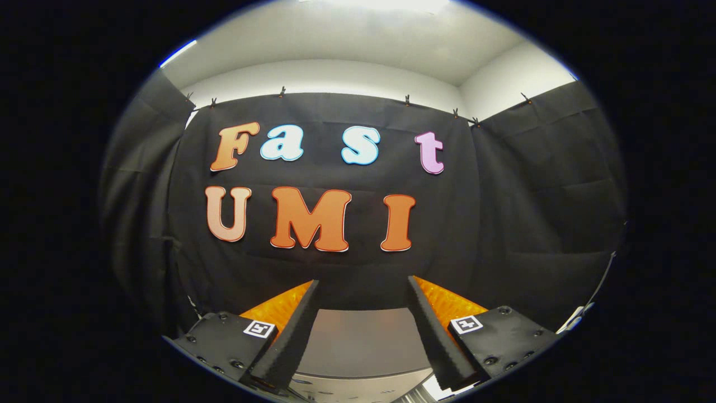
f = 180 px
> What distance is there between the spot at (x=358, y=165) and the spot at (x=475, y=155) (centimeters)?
78.2 cm.
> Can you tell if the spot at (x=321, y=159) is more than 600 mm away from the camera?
Yes.
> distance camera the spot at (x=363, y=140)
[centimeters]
85.2 cm.
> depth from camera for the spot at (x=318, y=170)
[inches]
31.7 in.
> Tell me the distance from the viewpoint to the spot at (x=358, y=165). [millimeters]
838 mm.
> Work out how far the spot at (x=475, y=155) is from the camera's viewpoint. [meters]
0.972 m.
